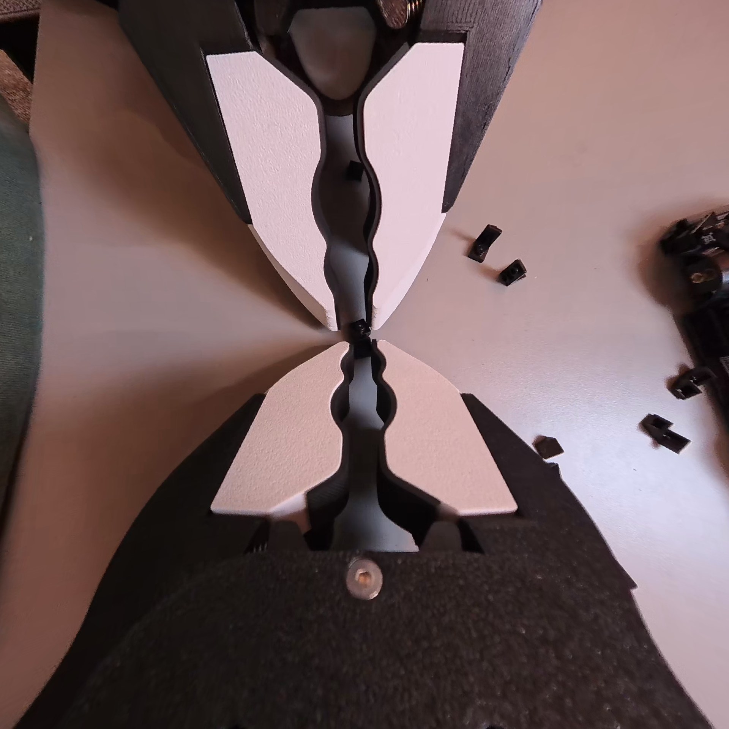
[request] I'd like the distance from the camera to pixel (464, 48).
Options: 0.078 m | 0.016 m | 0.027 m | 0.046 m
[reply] 0.078 m
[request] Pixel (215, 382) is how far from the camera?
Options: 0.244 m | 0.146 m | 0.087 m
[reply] 0.146 m
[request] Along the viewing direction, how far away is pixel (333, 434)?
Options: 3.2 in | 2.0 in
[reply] 3.2 in
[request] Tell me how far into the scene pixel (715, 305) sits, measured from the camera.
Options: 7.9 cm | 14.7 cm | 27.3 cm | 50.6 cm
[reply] 14.7 cm
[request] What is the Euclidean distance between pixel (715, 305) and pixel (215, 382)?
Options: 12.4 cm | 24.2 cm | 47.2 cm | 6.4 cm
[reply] 24.2 cm
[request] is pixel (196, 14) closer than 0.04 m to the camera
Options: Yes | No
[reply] No
